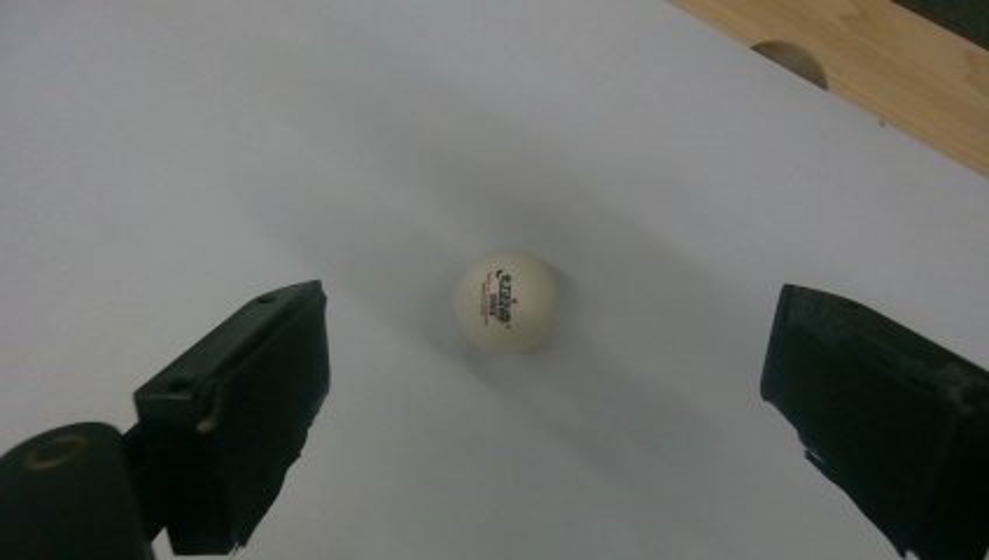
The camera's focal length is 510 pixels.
For the white table tennis ball @ [507, 299], the width is 1.5 inches.
